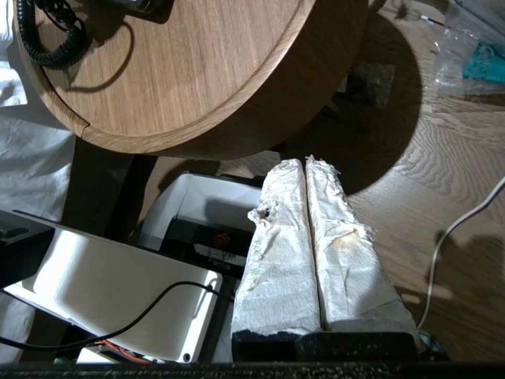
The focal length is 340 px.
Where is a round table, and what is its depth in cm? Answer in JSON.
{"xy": [188, 78], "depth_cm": 31.6}
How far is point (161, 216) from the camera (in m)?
0.745
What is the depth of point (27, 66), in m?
0.413
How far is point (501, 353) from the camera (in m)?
0.736
